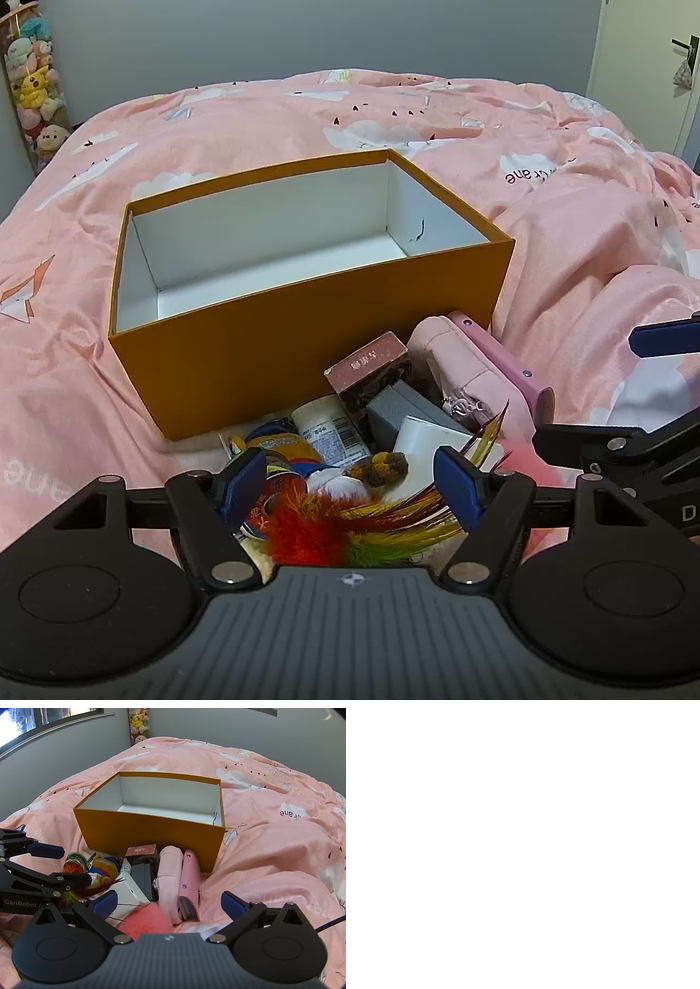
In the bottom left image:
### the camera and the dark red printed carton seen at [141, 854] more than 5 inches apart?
Yes

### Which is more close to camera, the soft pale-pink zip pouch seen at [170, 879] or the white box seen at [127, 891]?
The closer one is the white box.

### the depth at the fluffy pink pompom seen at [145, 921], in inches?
Depth: 7.5 inches.

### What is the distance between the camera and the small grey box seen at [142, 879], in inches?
Roughly 9.9 inches from the viewpoint.

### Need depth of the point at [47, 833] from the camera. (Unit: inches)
That's 11.0 inches.

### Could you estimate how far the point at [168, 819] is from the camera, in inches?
9.9 inches, roughly.

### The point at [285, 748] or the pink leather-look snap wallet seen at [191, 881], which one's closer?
Going with the pink leather-look snap wallet seen at [191, 881].

